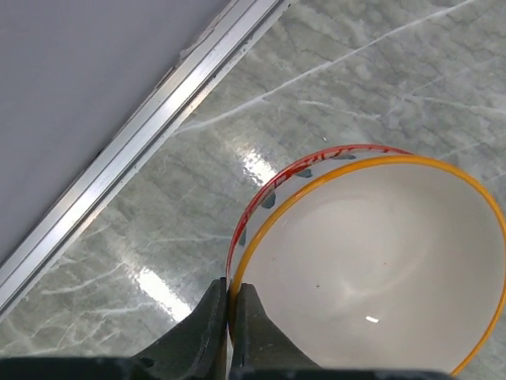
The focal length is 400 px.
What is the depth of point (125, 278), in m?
0.23
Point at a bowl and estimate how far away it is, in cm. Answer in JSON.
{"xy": [376, 258], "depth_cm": 18.6}
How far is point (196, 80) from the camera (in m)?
0.23
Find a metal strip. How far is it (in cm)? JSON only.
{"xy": [245, 20], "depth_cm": 22.6}
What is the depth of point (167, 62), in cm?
23.0
